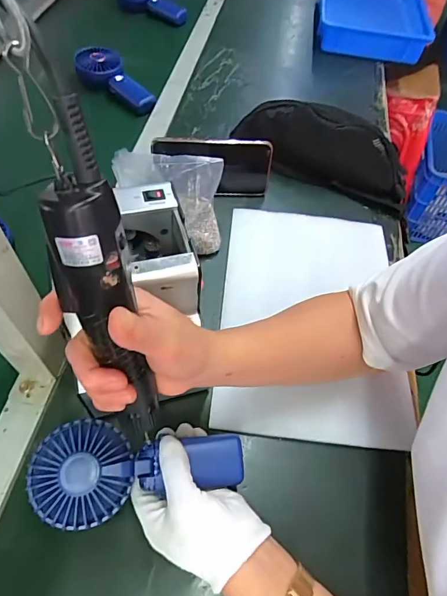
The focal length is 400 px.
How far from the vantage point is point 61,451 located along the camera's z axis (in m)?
0.331

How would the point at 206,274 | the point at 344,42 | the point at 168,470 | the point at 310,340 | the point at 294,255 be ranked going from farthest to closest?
the point at 344,42 → the point at 294,255 → the point at 206,274 → the point at 310,340 → the point at 168,470

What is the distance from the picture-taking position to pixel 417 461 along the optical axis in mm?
282

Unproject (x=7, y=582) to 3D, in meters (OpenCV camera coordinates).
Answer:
(-0.177, 0.234, 0.330)

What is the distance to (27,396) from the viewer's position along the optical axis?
1.361ft

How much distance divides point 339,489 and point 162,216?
0.324 meters

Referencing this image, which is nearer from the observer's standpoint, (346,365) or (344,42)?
(346,365)

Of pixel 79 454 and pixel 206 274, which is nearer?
pixel 79 454

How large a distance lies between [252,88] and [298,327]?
62.1 cm

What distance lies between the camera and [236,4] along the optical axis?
965 mm

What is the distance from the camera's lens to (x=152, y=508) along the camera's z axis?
34.0 centimetres

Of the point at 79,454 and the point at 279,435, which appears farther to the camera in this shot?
the point at 279,435

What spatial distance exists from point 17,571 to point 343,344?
1.137 ft

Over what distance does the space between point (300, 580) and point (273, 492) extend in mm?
90

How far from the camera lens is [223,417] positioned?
16.46 inches

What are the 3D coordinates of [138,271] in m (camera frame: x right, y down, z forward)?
(-0.073, -0.023, 0.343)

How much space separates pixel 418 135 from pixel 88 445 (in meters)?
1.294

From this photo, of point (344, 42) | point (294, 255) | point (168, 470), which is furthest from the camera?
point (344, 42)

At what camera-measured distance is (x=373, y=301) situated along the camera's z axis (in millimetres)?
371

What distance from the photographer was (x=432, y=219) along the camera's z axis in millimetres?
1400

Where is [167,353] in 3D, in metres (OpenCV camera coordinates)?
(-0.036, 0.036, 0.258)

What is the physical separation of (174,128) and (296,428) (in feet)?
1.750

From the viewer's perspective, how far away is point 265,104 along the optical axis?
623mm
